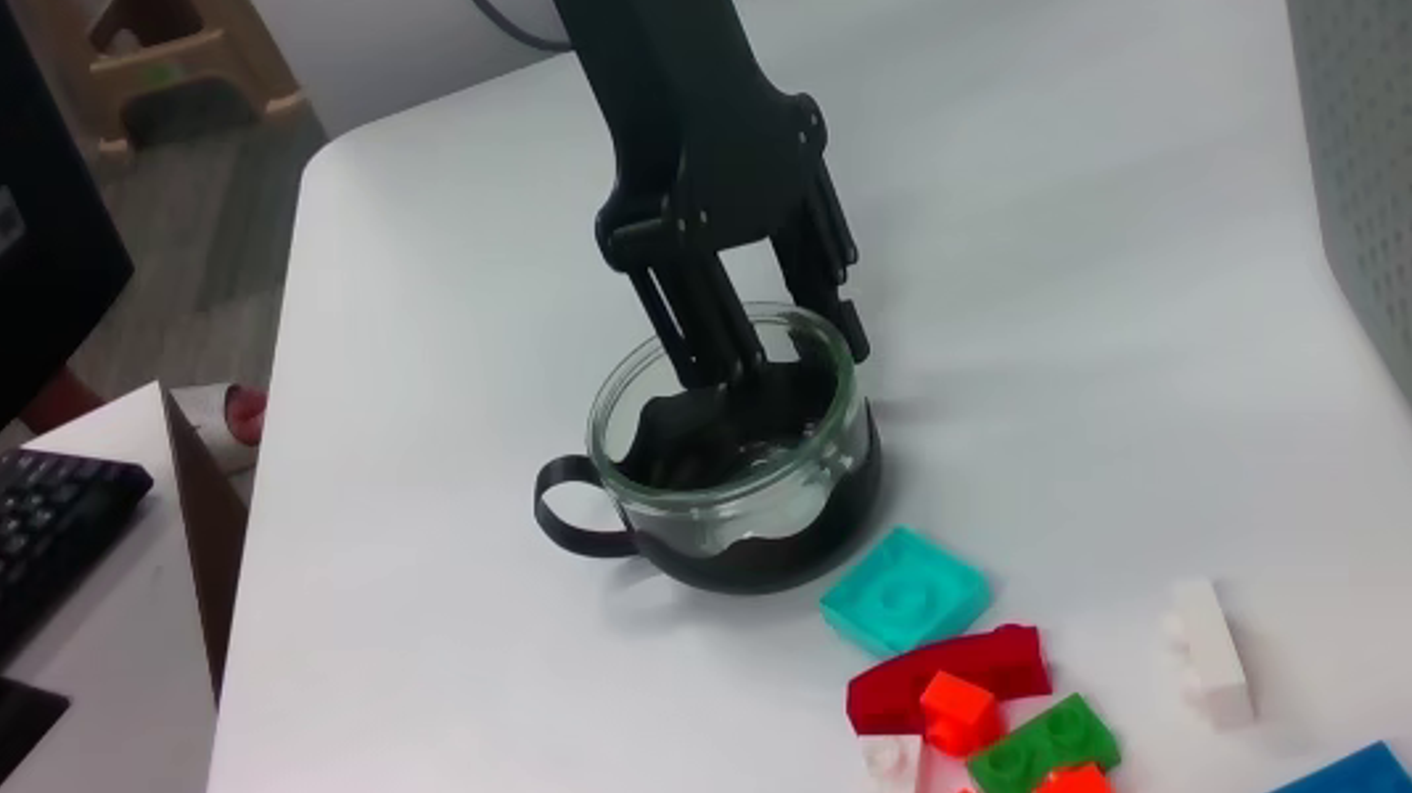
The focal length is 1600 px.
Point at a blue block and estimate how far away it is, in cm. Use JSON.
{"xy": [905, 598], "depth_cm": 40.3}
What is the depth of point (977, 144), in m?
0.561
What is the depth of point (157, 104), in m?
2.673
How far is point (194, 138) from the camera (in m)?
2.532
